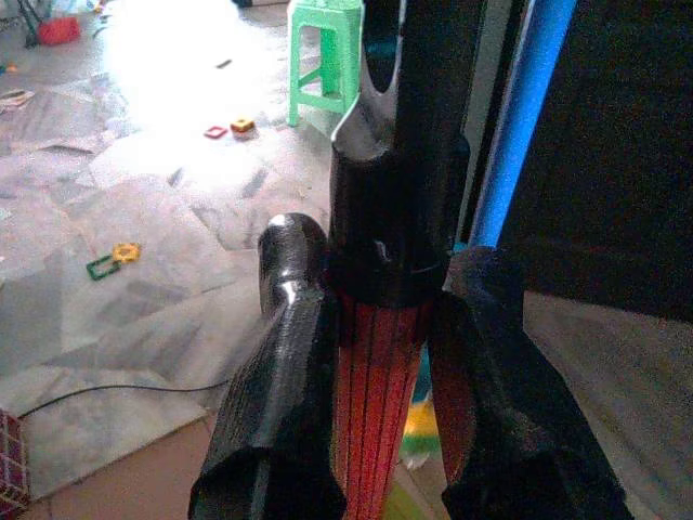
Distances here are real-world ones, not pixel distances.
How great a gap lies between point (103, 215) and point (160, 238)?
0.229 meters

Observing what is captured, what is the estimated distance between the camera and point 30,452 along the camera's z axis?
0.815 metres

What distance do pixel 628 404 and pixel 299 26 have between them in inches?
54.41

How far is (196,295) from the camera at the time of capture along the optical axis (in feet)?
3.488

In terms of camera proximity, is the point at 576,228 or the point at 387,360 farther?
the point at 576,228

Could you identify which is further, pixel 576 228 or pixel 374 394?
pixel 576 228

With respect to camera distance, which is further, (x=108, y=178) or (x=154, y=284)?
(x=108, y=178)

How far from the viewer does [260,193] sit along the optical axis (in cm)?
134.6

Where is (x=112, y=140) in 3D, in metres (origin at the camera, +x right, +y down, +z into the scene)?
(-0.863, -0.427, 1.583)

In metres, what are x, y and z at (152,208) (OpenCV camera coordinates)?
(-0.590, -0.149, 1.304)

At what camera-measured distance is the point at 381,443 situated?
0.113 metres

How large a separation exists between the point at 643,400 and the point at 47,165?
181.0 centimetres

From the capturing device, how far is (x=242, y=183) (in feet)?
4.527

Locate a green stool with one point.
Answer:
(325, 49)

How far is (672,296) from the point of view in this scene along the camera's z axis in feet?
3.083

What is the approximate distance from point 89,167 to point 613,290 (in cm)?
158.3

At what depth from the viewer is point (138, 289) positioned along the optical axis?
108.1 cm

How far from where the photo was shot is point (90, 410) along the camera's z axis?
2.847ft
